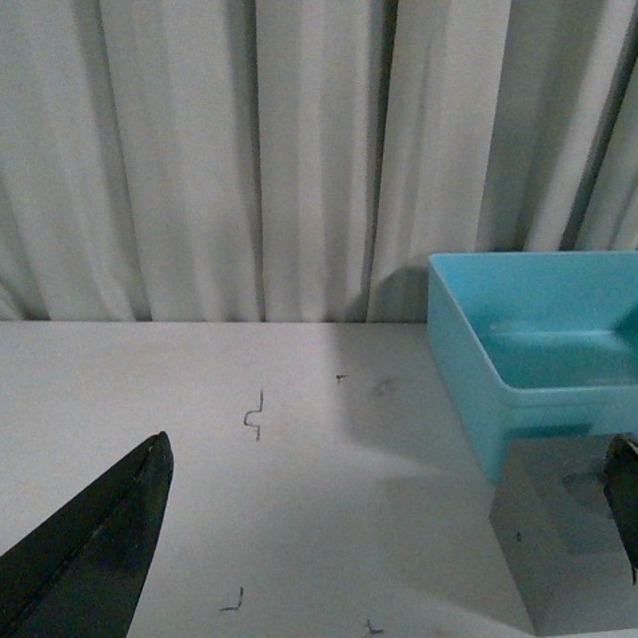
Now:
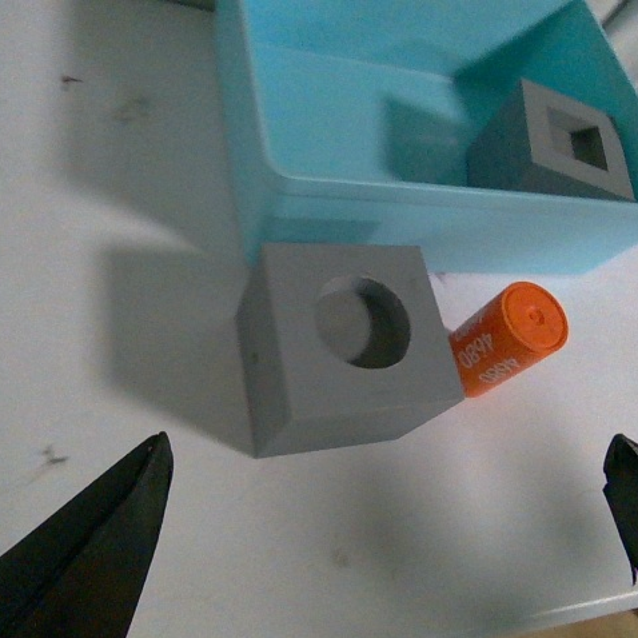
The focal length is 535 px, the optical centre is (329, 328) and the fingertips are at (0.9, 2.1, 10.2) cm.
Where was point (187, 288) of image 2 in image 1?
[447, 501]
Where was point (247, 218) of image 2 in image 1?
[483, 442]
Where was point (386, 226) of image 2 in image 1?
[597, 426]
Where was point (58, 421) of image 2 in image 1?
[370, 601]
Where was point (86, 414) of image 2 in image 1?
[390, 596]
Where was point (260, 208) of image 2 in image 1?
[496, 427]
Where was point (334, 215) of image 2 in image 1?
[555, 421]
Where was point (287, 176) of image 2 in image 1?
[518, 391]
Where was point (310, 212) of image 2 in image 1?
[537, 421]
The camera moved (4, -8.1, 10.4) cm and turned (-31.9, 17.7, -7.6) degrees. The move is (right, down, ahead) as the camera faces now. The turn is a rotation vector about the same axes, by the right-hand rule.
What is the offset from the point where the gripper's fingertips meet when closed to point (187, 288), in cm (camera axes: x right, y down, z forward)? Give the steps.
In image 1: (447, 501)
Lens distortion: small
With the camera's turn undone = (447, 501) rotated by (31.9, -17.7, 7.6) degrees = (272, 195)
Disparity in y = 195 - 288 = -93 px
Pixels from centre = 195 - 328 = -133 px
Depth = (focal length · move down - pixels from centre · move ahead) / disparity = (535 · (-8.1) - (-133) · 10.4) / (-93) = (-4333.5 - (-1383.2)) / (-93) = -2950.3 / (-93) = 31.7 cm
Right of the camera = (x - centre x) · depth / focal length = (187 - 329) · 31.7 / 535 = -8.4 cm
Down from the camera = (y - centre y) · depth / focal length = (288 - 328) · 31.7 / 535 = -2.4 cm
From the fingertips = (right, down, depth) - fingertips = (-8.4, -2.4, 31.7) - (0.9, 2.1, 10.2) = (-9.3, -4.5, 21.5) cm
Between the fingers? no
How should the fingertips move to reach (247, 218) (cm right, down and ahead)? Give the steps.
In image 1: (483, 442)
Lens distortion: small
With the camera's turn undone = (483, 442) rotated by (31.9, -17.7, 7.6) degrees = (316, 143)
Disparity in y = 143 - 218 = -75 px
Pixels from centre = 143 - 328 = -185 px
Depth = (focal length · move down - pixels from centre · move ahead) / disparity = (535 · (-8.1) - (-185) · 10.4) / (-75) = (-4333.5 - (-1924)) / (-75) = -2409.5 / (-75) = 32.1 cm
Right of the camera = (x - centre x) · depth / focal length = (247 - 329) · 32.1 / 535 = -4.9 cm
Down from the camera = (y - centre y) · depth / focal length = (218 - 328) · 32.1 / 535 = -6.6 cm
From the fingertips = (right, down, depth) - fingertips = (-4.9, -6.6, 32.1) - (0.9, 2.1, 10.2) = (-5.8, -8.7, 21.9) cm
Between the fingers? no
